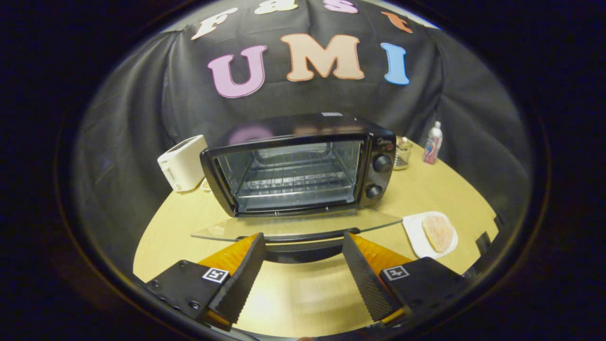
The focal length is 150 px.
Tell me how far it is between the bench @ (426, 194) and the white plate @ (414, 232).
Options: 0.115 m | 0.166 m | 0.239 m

0.166 m

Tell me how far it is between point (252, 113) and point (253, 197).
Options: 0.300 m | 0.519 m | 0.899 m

0.519 m

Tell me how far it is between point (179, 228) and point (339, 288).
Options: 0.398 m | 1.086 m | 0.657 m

0.398 m

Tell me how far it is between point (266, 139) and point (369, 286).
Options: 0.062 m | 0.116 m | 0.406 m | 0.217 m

0.217 m

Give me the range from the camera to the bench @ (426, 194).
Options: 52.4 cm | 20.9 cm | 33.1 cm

33.1 cm

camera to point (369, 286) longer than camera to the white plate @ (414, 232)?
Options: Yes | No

No

